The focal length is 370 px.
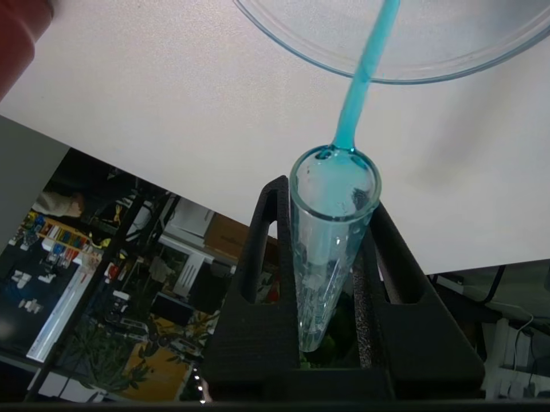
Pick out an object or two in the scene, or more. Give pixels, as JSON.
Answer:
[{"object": "thin blue stream", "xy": [360, 86]}]

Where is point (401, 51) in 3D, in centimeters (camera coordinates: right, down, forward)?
(3.7, -4.5, 10.6)

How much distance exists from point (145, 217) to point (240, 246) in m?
0.681

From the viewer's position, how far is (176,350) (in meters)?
2.806

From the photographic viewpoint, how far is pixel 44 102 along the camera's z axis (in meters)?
0.362

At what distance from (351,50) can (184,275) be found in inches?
114.91

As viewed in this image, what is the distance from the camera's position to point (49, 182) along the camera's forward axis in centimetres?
160.8

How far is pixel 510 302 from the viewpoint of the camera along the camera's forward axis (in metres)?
2.373

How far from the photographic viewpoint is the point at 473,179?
20.3cm

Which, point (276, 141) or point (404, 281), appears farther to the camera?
point (276, 141)

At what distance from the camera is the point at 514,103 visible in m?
0.146

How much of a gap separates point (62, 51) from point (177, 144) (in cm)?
10.7

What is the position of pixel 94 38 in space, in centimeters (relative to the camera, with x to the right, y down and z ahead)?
(-11.0, -10.3, 22.8)

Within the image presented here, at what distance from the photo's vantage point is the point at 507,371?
2.657m

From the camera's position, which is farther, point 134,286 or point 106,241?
point 134,286

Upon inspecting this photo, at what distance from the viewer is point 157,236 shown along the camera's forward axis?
2702 mm

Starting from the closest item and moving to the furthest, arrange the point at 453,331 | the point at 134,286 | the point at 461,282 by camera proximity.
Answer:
the point at 453,331 → the point at 461,282 → the point at 134,286
